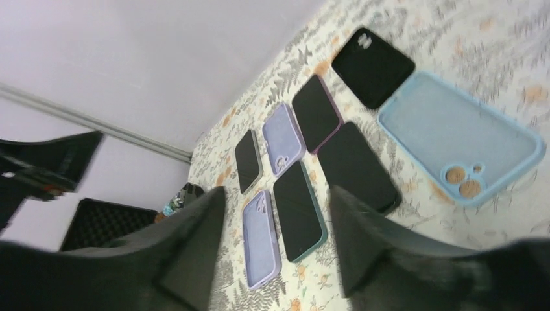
To reach the lilac case @ <262, 255>, the hand has to go left.
From the hand's current position, the blue case @ <472, 148> is to the right.
The Euclidean distance from the gripper fingertips to the phone @ <373, 67> is 302 mm.
Ignoring sideways offset, the lilac case @ <262, 255> is ahead of the fingertips along the tool axis by 82 mm.
